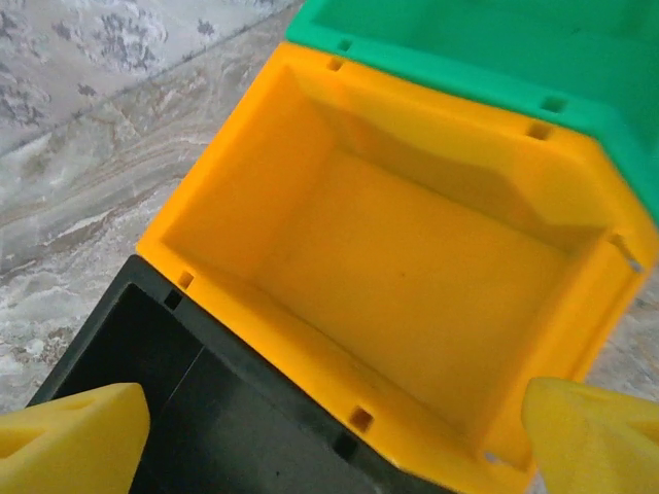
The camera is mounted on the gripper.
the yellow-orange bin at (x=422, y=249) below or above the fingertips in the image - above
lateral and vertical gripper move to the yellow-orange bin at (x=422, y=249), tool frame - 4.9 cm right; 2.1 cm down
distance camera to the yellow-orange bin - 21.6 cm
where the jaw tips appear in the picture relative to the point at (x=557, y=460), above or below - above
